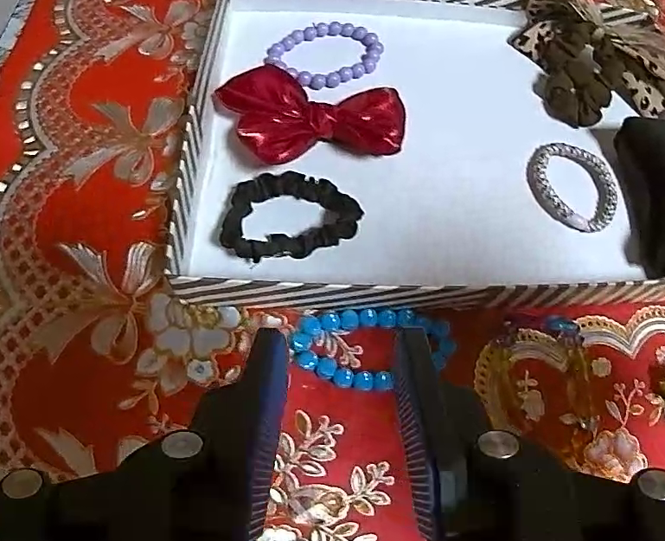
the surface at column 248, row 419 depth: 9.1 cm.
deeper of the surface at column 249, row 215 and the striped tray @ column 430, row 293: The surface at column 249, row 215.
viewer distance to the surface at column 560, row 370: 25.7 cm.
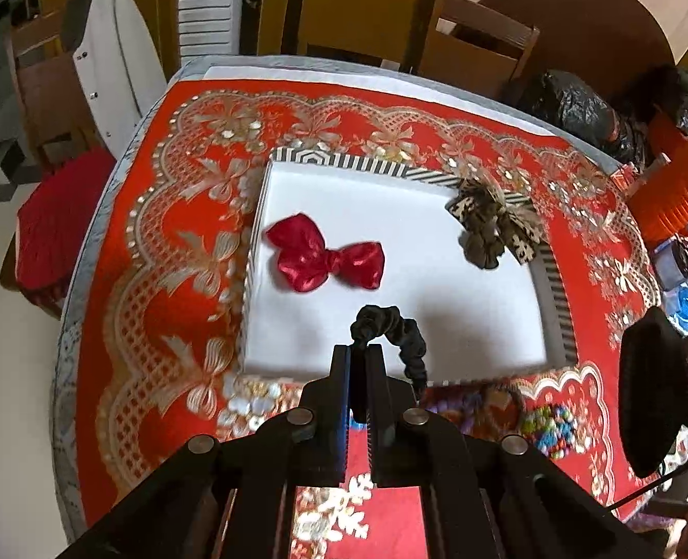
the brown patterned bow @ column 494, row 225 depth: 34.3 cm.
deeper of the red satin bow @ column 327, row 260 and the black scrunchie @ column 413, row 338: The red satin bow.
viewer distance to the white box @ column 410, row 214: 34.5 cm.
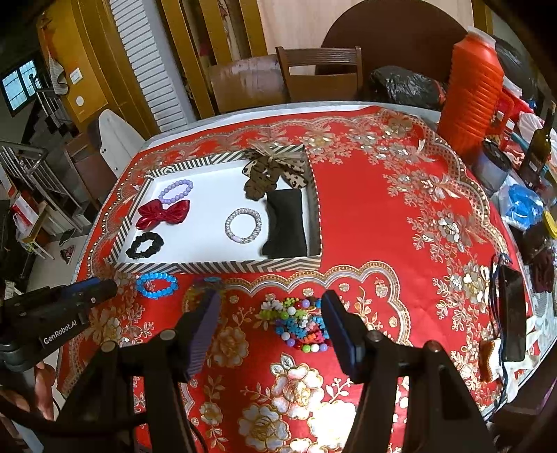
the wooden chair @ column 320, row 73 depth: 80.3 cm.
deeper of the black bag @ column 404, row 87 and the surface at column 261, row 151: The black bag @ column 404, row 87.
viewer distance to the striped tray @ column 216, row 267: 25.6 cm.
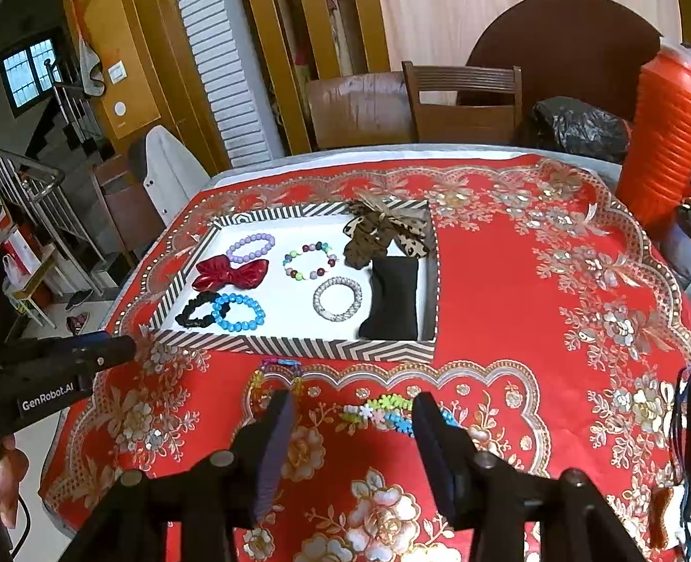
the surface at column 202, row 72 depth: 94.3 cm.
deeper of the surface at column 320, row 416 and the surface at column 496, row 426: The surface at column 320, row 416.
viewer distance to the surface at column 405, row 123: 97.4 cm.
